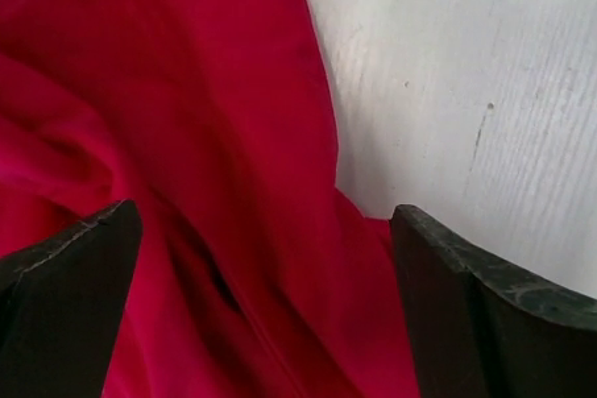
**Question:** Relative to my fingertips, how far to the side is the red cloth @ column 149, row 70? [millimeters] A rough figure will do.
**Answer:** 52 mm to the left, roughly.

**Question:** How far forward is the red cloth @ column 149, row 70, measured from the fingertips along where the gripper points? [millimeters] A rough figure will do.
**Answer:** Around 88 mm forward.

